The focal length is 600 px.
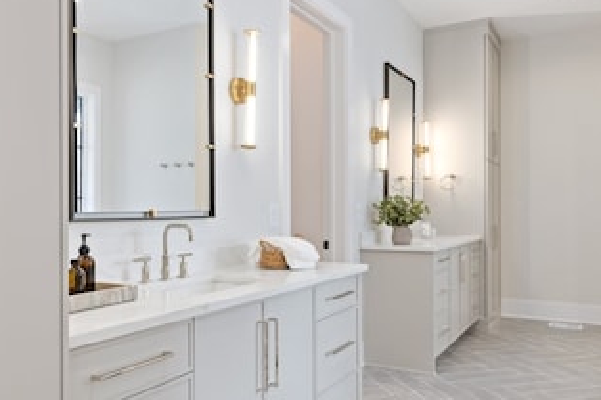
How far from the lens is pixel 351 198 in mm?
4119

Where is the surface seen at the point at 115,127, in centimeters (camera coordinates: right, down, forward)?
(-65, -25, 210)

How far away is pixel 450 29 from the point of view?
5908 millimetres

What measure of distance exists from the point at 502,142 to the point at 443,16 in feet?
5.47

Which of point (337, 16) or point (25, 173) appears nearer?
point (25, 173)

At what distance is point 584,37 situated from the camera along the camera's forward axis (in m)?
6.17

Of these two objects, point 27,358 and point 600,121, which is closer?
point 27,358

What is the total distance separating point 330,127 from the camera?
4.07 metres

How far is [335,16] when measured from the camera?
3872 millimetres

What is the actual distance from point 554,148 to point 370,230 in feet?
9.36

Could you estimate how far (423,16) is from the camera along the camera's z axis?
559cm

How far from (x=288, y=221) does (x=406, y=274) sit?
135 centimetres

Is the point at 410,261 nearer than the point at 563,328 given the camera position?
Yes

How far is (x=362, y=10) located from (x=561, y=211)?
130 inches

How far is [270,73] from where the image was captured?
3104mm

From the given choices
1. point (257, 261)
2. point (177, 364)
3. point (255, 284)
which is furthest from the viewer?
point (257, 261)

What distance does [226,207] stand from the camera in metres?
2.73

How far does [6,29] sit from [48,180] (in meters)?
0.30

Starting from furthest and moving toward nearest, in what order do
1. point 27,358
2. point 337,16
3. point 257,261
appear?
point 337,16 > point 257,261 > point 27,358

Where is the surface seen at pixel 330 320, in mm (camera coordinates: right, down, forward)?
(124, 512, 2535)

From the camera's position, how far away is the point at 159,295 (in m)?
1.91

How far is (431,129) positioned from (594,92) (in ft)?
5.64

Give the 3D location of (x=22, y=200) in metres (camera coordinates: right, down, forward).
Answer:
(-0.54, 0.00, 1.15)
